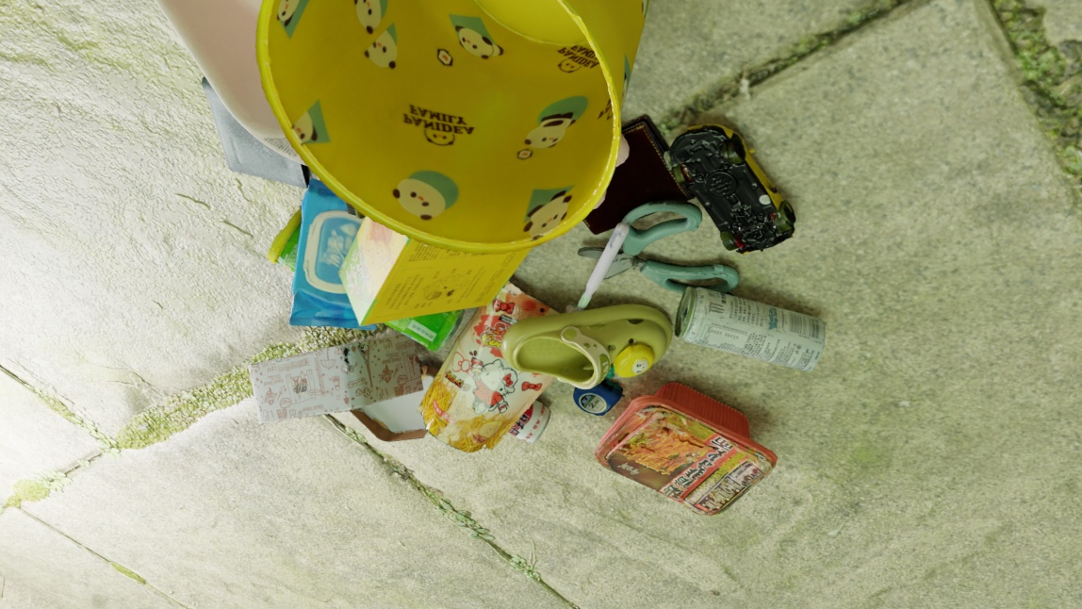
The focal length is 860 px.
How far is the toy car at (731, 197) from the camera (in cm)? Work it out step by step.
Edge pixels: (687, 130), (772, 246)
True size across the view: about 13.3 cm
Size in the image = sqrt((772 - 687)^2 + (246 - 130)^2) = 144 px
Depth = focal length * true size / size in the image = 860 * 13.3 / 144 = 79.4 cm
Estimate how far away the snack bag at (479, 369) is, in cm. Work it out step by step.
Edge pixels: (541, 302), (451, 446)
True size across the view: about 19.9 cm
Size in the image = sqrt((541 - 451)^2 + (446 - 302)^2) = 170 px
Depth = focal length * true size / size in the image = 860 * 19.9 / 170 = 100.7 cm
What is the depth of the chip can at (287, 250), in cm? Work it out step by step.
Edge pixels: (286, 224), (459, 320)
True size across the view: about 22.5 cm
Size in the image = sqrt((459 - 286)^2 + (320 - 224)^2) = 198 px
Depth = focal length * true size / size in the image = 860 * 22.5 / 198 = 97.7 cm
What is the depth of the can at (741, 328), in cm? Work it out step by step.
Edge pixels: (677, 311), (823, 347)
True size across the view: about 15.5 cm
Size in the image = sqrt((823 - 677)^2 + (347 - 311)^2) = 150 px
Depth = focal length * true size / size in the image = 860 * 15.5 / 150 = 88.9 cm
